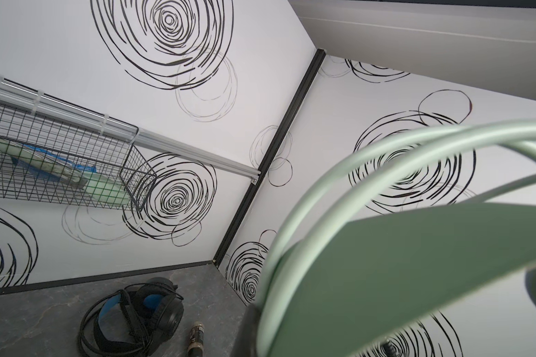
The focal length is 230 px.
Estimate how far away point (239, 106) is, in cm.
77.5
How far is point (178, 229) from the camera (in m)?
0.843
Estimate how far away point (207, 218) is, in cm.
91.8
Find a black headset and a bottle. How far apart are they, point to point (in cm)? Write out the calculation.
Black headset: pixel (150, 305), depth ≈ 61.6 cm
Bottle: pixel (194, 352), depth ≈ 57.7 cm
Difference in the image plane ≈ 15.8 cm
Depth difference = 61.6 − 57.7 = 3.9 cm
Total distance = √(difference in the image plane² + depth difference²) = √(15.8² + 3.9²) = 16.3 cm
